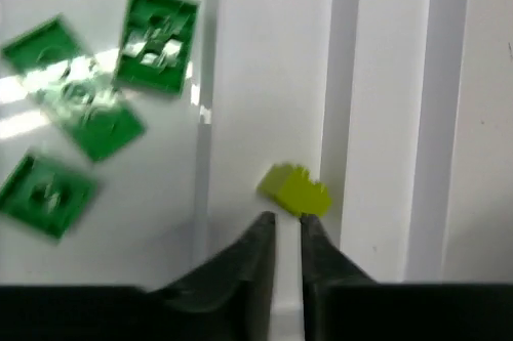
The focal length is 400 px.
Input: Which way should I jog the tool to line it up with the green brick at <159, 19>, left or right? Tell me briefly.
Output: Going by the photo, left.
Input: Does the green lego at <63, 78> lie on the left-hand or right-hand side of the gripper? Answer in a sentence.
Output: For the green lego at <63, 78>, it's left.
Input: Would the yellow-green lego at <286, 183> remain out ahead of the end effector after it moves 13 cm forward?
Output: nope
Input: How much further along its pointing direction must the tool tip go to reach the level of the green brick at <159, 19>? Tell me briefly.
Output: Approximately 9.9 cm.
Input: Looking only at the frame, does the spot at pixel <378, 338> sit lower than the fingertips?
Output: Yep.
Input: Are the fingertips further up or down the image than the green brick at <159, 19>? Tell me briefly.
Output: The fingertips are further down in the image.
